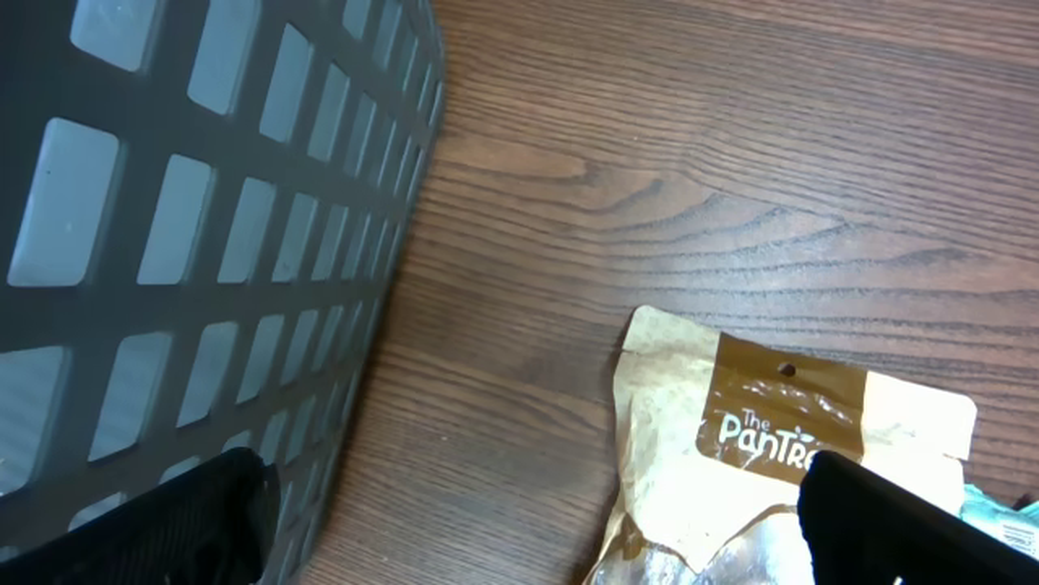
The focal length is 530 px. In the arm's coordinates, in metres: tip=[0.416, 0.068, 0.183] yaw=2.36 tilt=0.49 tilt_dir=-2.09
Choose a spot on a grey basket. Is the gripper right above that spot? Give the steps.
Grey basket: at (194, 212)
Spot straight below the gripper: (568, 364)
Gap right in the picture ~ -0.072 m
Gap up in the picture ~ 0.051 m
Picture right, in the arm's axes = (cos(yaw), sin(yaw)) = (cos(2.36), sin(2.36)) = (-0.710, 0.704)
Picture up, in the arm's axes = (-sin(yaw), cos(yaw)) = (-0.704, -0.710)
Move = gap right * picture right + gap up * picture up = -0.072 * (-0.710, 0.704) + 0.051 * (-0.704, -0.710) = (0.015, -0.087) m
Target = tip + move = (0.416, 0.068) + (0.015, -0.087) = (0.431, -0.019) m
Length of the move = sqrt(0.015**2 + (-0.087)**2) = 0.088 m
Lined up (within 0.02 m)? 0.088 >= 0.02, so no
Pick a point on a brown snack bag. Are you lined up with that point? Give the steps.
Brown snack bag: at (780, 424)
Spot straight below the gripper: (568, 364)
Gap right in the picture ~ 0.097 m
Gap up in the picture ~ -0.022 m
Picture right, in the arm's axes = (cos(yaw), sin(yaw)) = (cos(2.36), sin(2.36)) = (-0.710, 0.704)
Picture up, in the arm's axes = (-sin(yaw), cos(yaw)) = (-0.704, -0.710)
Move = gap right * picture right + gap up * picture up = 0.097 * (-0.710, 0.704) + (-0.022) * (-0.704, -0.710) = (-0.053, 0.084) m
Target = tip + move = (0.416, 0.068) + (-0.053, 0.084) = (0.363, 0.152) m
Length of the move = sqrt((-0.053)**2 + 0.084**2) = 0.099 m
Lined up (within 0.02 m)? 0.099 >= 0.02, so no
